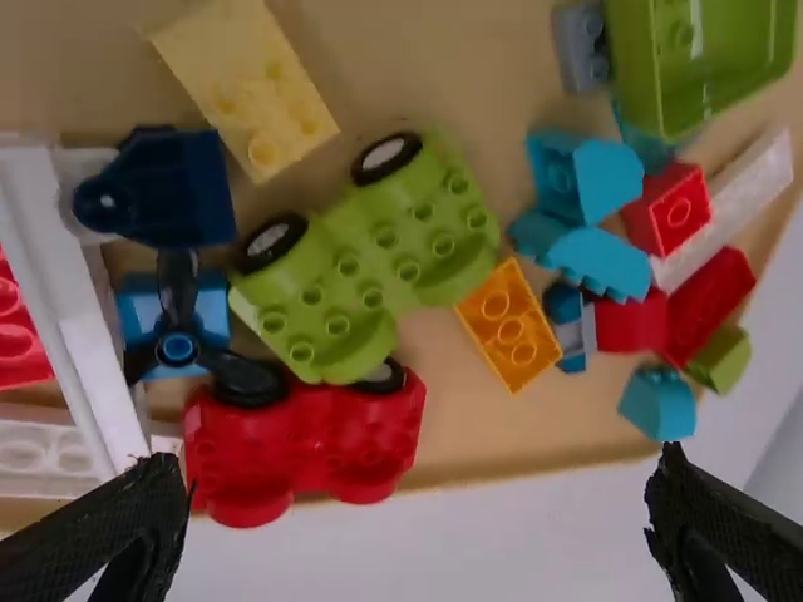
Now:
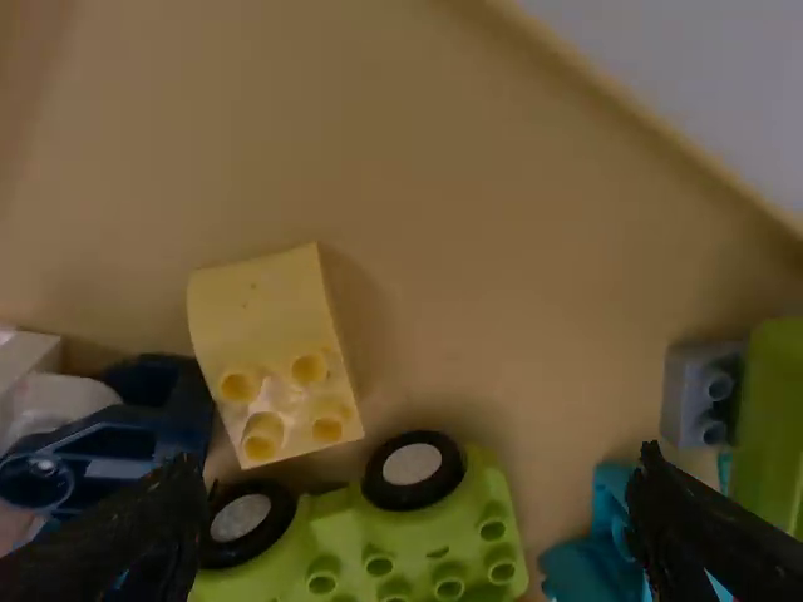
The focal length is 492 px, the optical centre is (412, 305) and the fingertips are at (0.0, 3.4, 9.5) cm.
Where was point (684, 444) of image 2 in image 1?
[581, 85]
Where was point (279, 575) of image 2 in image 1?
[314, 260]
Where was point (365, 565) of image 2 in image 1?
[375, 241]
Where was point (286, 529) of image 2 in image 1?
[306, 231]
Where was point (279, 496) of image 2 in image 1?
[293, 221]
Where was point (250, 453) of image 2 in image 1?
[258, 162]
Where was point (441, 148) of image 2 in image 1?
out of view
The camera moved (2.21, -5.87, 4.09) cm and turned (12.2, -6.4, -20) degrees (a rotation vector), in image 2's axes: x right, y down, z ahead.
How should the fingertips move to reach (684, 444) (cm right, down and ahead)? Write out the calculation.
In image 1: (581, 85)
Lens distortion: small
With the camera's turn undone = (581, 85) rotated by (-12.2, 6.4, 20) degrees = (681, 270)
Parallax in y = 270 − 444 = -174 px
Pixels from centre = 270 − 305 = -35 px
Depth = (focal length × move down − pixels from centre × move ahead) ÷ parallax = (492 × (-5.87) − (-35) × 4.09) ÷ (-174) = (-2888.04 − (-143.15)) ÷ (-174) = -2744.89 ÷ (-174) = 15.8 cm
Right of the camera = (x − centre x) × depth ÷ focal length = (684 − 412) × 15.8 ÷ 492 = 8.7 cm
Down from the camera = (y − centre y) × depth ÷ focal length = (444 − 305) × 15.8 ÷ 492 = 4.5 cm
Offset = (right, down, depth) − fingertips = (8.7, 4.5, 15.8) − (0.0, 3.4, 9.5) = (8.7, 1.1, 6.3) cm
If I closed now, would that point be between the fingertips? no
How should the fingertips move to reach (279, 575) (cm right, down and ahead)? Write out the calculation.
In image 1: (314, 260)
Lens distortion: small
With the camera's turn undone = (314, 260) rotated by (-12.2, 6.4, 20) degrees = (372, 342)
Parallax in y = 342 − 575 = -233 px
Pixels from centre = 342 − 305 = 37 px
Depth = (focal length × move down − pixels from centre × move ahead) ÷ parallax = (492 × (-5.87) − 37 × 4.09) ÷ (-233) = (-2888.04 − 151.33) ÷ (-233) = -3039.37 ÷ (-233) = 13.0 cm
Right of the camera = (x − centre x) × depth ÷ focal length = (279 − 412) × 13.0 ÷ 492 = -3.5 cm
Down from the camera = (y − centre y) × depth ÷ focal length = (575 − 305) × 13.0 ÷ 492 = 7.1 cm
Offset = (right, down, depth) − fingertips = (-3.5, 7.1, 13.0) − (0.0, 3.4, 9.5) = (-3.5, 3.7, 3.5) cm
If I closed now, would that point be between the fingertips? no
